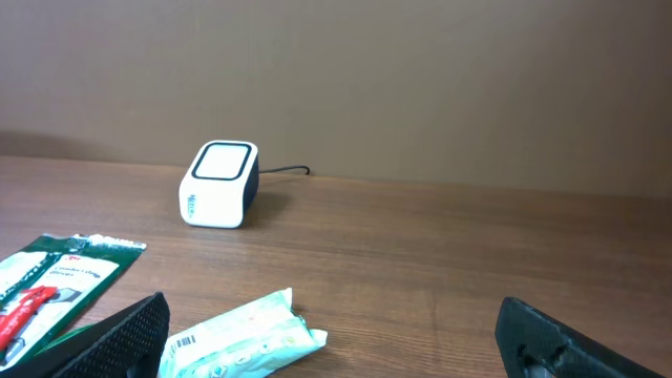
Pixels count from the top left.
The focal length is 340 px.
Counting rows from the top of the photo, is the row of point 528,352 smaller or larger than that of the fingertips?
larger

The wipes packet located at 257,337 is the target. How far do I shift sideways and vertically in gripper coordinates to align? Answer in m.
0.060m left and 0.146m down

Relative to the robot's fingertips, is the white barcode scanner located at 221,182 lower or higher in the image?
higher

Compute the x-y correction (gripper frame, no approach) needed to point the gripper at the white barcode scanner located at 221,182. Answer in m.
0.152m left and 0.110m down

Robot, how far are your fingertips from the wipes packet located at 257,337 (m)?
0.199m

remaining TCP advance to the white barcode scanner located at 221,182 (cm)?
34.4cm

